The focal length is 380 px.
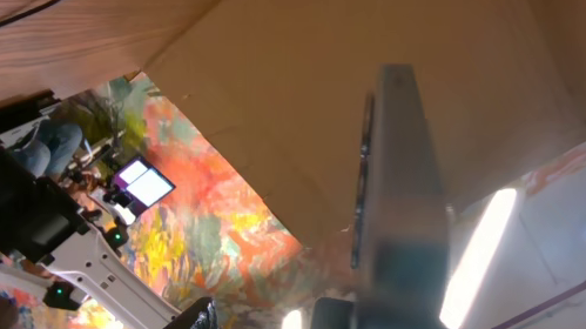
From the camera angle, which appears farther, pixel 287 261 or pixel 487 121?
pixel 287 261

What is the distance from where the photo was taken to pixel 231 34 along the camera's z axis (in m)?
0.86

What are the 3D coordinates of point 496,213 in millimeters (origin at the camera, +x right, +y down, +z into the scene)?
(1235, 296, 2230)

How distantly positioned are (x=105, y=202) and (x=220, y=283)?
999 millimetres

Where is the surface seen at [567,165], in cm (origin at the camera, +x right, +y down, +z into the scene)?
(188.7, 0.3, 249.5)

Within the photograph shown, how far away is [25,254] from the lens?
43.4 cm

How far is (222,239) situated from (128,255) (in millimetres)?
686

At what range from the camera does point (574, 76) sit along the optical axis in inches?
31.41

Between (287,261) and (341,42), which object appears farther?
(287,261)

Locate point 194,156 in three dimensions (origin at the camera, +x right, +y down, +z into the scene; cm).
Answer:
(-63.5, -4.7, 250.9)

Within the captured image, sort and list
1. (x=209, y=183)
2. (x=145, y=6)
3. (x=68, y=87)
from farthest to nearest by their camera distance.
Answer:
(x=209, y=183) > (x=68, y=87) > (x=145, y=6)

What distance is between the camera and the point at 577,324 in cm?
205.3

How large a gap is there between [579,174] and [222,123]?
2.63 metres

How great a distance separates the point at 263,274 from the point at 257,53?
2192mm

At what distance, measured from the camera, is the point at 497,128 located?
886 mm

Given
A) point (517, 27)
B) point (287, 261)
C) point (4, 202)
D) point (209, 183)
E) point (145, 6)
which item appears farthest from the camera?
point (287, 261)

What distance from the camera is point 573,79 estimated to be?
0.81 metres

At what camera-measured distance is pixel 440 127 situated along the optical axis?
89.9 centimetres

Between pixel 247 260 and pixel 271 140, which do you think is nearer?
pixel 271 140

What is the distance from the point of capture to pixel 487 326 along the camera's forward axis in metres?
2.24

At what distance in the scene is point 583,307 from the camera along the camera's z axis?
6.838 feet

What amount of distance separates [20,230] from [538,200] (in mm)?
2880

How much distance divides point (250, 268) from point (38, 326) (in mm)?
1699
